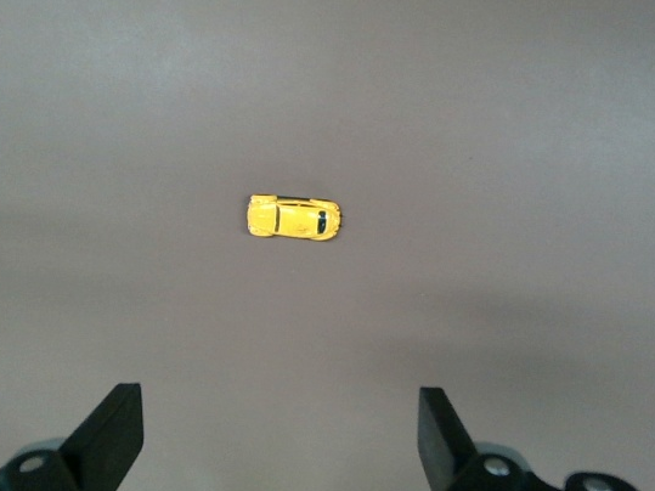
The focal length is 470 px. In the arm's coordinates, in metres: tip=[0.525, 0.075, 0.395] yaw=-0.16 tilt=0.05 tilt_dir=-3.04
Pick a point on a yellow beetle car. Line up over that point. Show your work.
Yellow beetle car: pixel (305, 218)
Going straight down, the gripper lands at: (317, 236)
Offset right in the image ≈ -0.013 m
Offset up in the image ≈ 0.022 m
Image right, in the arm's axes = (cos(yaw), sin(yaw)) = (cos(-0.16), sin(-0.16)) = (0.987, -0.159)
Image up, in the arm's axes = (-sin(yaw), cos(yaw)) = (0.159, 0.987)
Move = offset right × image right + offset up × image up = -0.013 × (0.987, -0.159) + 0.022 × (0.159, 0.987) = (-0.009, 0.024) m
Target = tip + move = (0.525, 0.075) + (-0.009, 0.024) = (0.516, 0.099) m
Length of the move = √((-0.009)² + 0.024²) = 0.026 m
Lined up before the move (within 0.02 m)? 0.026 ≥ 0.02, so no
